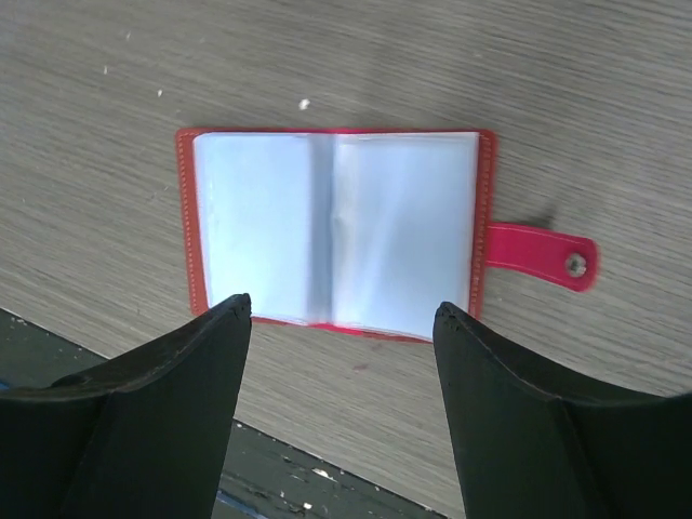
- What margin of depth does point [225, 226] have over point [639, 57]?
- 5.2 centimeters
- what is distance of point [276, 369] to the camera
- 24.5 centimeters
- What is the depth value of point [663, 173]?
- 17.6 centimeters
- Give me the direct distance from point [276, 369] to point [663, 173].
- 21.2 centimeters
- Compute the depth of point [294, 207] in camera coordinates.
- 20.8 centimeters
